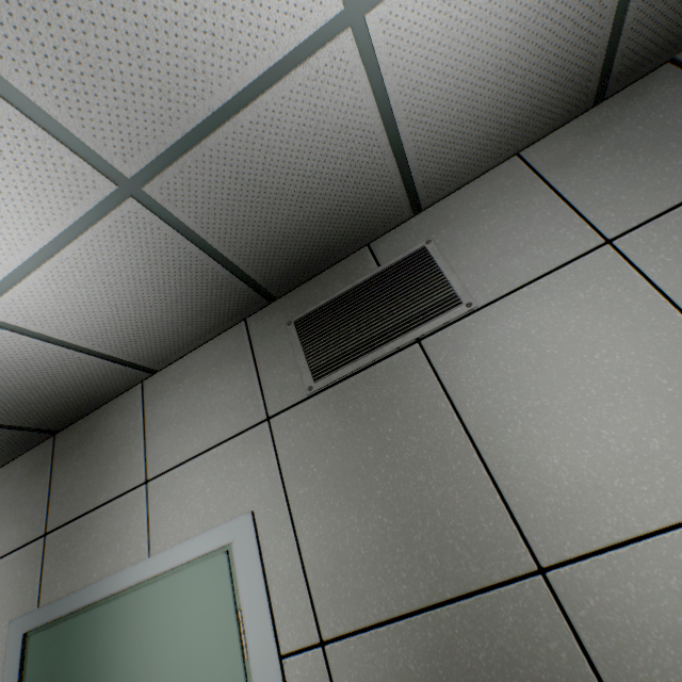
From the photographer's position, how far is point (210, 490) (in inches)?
73.9

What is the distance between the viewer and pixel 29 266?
146 centimetres

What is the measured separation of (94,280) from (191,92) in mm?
975

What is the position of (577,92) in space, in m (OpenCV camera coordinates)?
(1.12, -1.18, 1.62)

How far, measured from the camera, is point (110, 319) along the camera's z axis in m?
1.83

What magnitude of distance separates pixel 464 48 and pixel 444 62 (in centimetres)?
8

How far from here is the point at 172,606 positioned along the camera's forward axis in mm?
1715

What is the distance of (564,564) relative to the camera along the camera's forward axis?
119 centimetres

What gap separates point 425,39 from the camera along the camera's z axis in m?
1.23

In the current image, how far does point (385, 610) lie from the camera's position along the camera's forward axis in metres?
1.35

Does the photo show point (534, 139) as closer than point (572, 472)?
No

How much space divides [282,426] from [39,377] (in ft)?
4.93

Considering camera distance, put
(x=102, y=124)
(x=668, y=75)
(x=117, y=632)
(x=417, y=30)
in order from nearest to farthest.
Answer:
(x=102, y=124) → (x=417, y=30) → (x=668, y=75) → (x=117, y=632)

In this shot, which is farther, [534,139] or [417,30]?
[534,139]

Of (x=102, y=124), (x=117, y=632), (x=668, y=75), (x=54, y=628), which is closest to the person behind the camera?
(x=102, y=124)

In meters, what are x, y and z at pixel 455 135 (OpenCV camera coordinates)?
(0.54, -0.96, 1.60)

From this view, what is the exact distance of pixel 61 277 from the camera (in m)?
1.53

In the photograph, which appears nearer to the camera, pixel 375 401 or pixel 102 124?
pixel 102 124

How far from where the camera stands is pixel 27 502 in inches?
97.3

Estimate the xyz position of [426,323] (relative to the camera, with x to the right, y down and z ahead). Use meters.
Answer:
(0.43, -0.09, 1.69)

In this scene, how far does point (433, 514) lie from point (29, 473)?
299 cm

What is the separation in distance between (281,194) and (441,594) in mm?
1774

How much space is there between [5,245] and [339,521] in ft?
5.85
